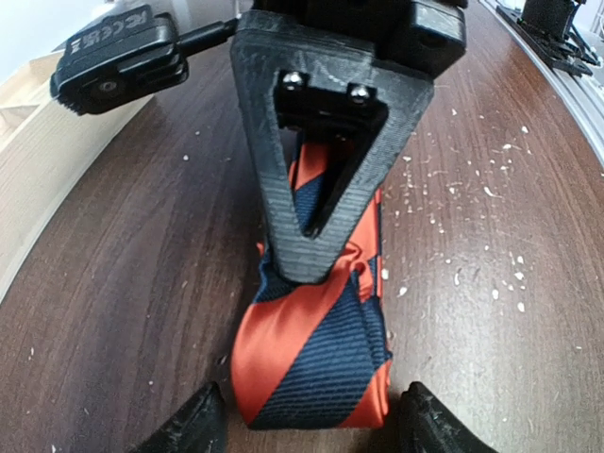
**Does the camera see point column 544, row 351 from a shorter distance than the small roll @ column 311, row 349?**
no

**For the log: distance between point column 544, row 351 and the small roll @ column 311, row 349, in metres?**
0.099 metres

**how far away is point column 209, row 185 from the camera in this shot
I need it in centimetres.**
15.2 centimetres

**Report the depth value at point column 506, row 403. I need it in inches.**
3.6 inches

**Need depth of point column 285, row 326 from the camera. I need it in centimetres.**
8.0 centimetres

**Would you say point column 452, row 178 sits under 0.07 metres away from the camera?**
no

